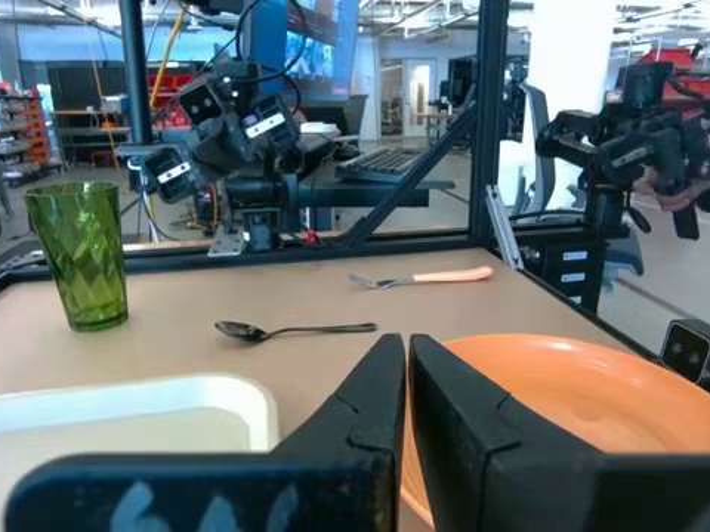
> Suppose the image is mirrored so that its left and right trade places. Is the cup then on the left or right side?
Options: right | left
right
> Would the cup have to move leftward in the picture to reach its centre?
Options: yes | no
no
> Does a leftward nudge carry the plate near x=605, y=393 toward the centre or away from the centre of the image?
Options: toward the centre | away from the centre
toward the centre
